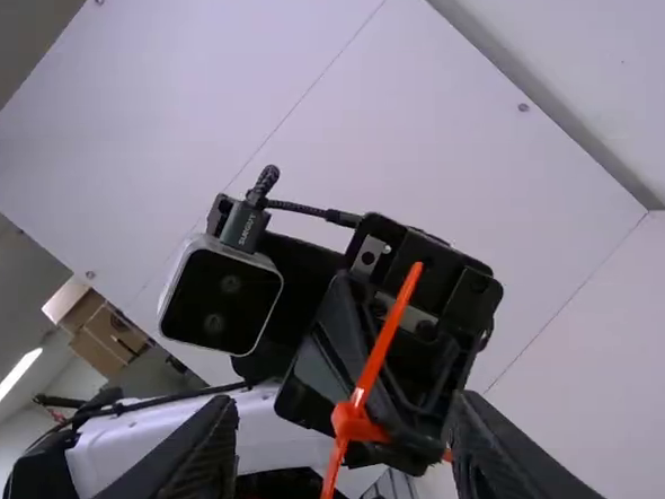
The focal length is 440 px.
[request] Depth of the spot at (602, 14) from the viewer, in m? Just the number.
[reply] 0.550
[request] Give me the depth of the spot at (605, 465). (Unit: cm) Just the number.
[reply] 50.3
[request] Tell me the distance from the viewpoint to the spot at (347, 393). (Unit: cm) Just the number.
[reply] 14.5
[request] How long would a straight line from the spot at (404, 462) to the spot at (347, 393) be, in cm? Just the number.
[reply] 3.3
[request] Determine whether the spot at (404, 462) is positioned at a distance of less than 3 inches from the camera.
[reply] no
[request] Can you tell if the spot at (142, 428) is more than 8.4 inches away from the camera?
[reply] yes
